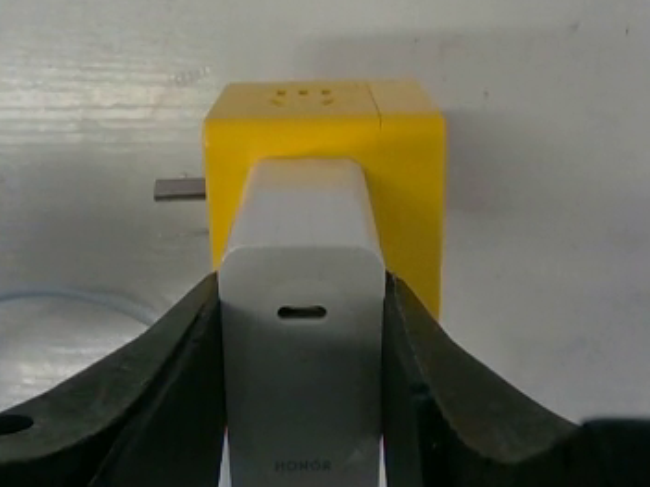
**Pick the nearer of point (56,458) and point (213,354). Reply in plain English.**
Between point (213,354) and point (56,458), the nearer to the camera turns out to be point (56,458).

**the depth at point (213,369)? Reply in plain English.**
Along the camera's viewing axis, point (213,369) is 0.125 m out.

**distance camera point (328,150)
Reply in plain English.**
Point (328,150) sits 0.169 m from the camera.

